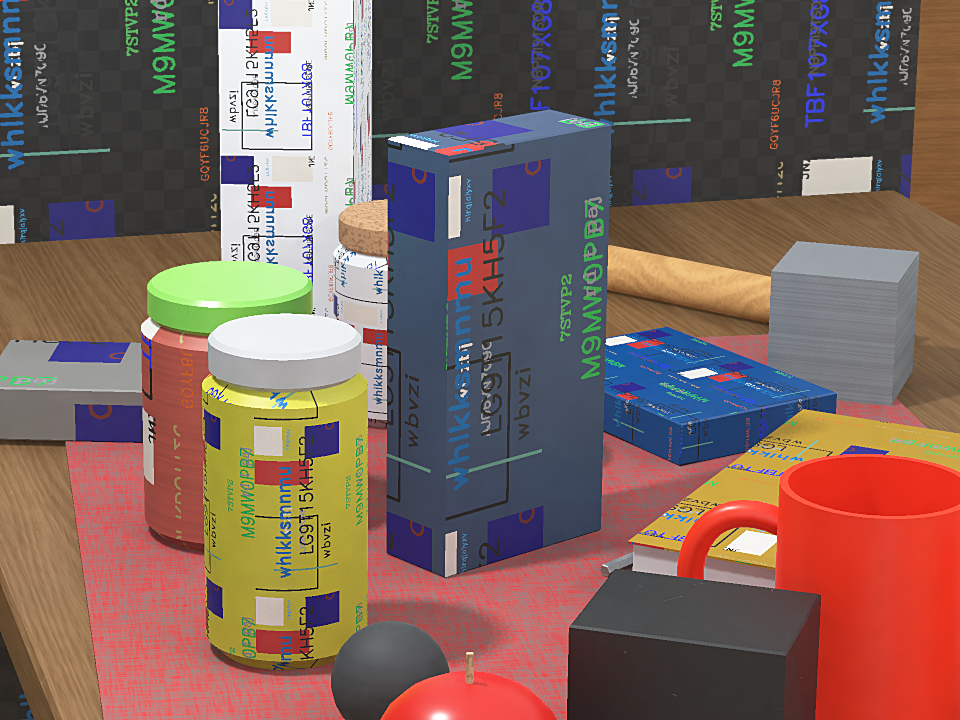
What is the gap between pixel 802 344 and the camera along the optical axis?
4.791ft

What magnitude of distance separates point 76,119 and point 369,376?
1.352 feet

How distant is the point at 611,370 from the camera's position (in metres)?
1.435

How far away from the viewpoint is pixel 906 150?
189.9 centimetres

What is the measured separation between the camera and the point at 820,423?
1.328 meters

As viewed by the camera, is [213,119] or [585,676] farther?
[213,119]

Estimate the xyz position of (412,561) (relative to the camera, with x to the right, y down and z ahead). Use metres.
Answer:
(-0.028, 0.084, 1.235)

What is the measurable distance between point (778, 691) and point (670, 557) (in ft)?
0.656

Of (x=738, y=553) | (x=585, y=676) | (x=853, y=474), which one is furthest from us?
(x=738, y=553)

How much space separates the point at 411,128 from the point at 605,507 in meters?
0.541

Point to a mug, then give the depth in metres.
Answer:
[865,578], 1.038 metres

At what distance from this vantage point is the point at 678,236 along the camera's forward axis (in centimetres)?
178.3

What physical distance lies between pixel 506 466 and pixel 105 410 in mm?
239

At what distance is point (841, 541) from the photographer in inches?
40.83

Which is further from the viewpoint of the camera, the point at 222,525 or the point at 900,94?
the point at 900,94

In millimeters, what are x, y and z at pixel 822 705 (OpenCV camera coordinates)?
(122, 123, 1057)

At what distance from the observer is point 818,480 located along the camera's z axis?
109.2 cm

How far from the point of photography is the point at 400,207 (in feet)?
3.930
